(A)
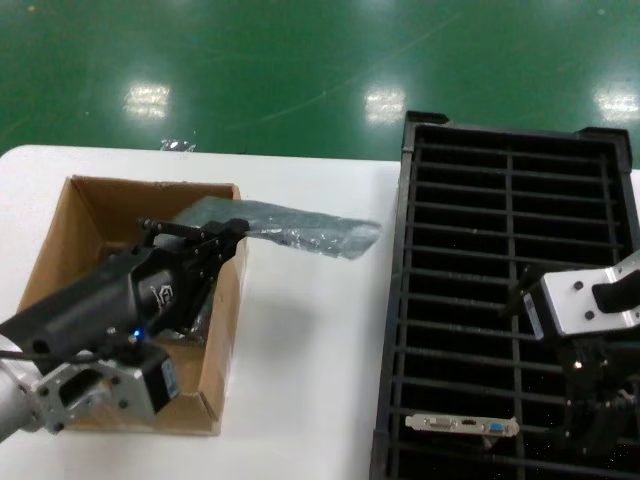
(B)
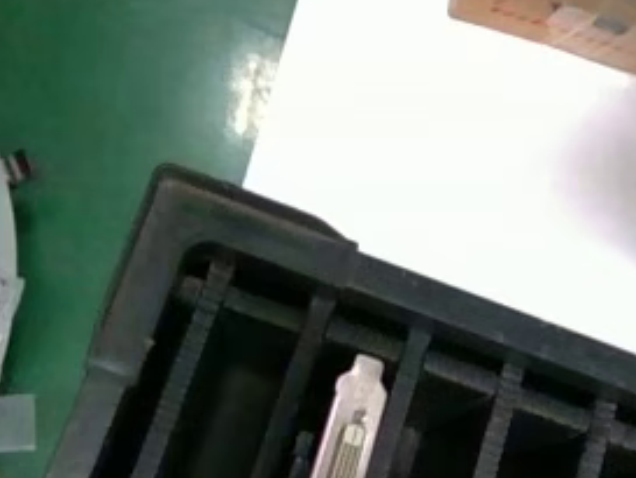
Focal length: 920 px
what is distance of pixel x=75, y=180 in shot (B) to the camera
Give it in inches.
45.3 in
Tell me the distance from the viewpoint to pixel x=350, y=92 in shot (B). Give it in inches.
20.2 in
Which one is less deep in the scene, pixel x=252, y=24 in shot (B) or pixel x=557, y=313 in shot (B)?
pixel x=557, y=313 in shot (B)
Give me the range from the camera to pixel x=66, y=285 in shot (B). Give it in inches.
43.8 in
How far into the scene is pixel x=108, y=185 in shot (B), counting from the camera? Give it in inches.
45.4 in
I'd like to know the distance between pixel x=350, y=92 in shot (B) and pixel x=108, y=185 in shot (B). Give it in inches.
27.5 in
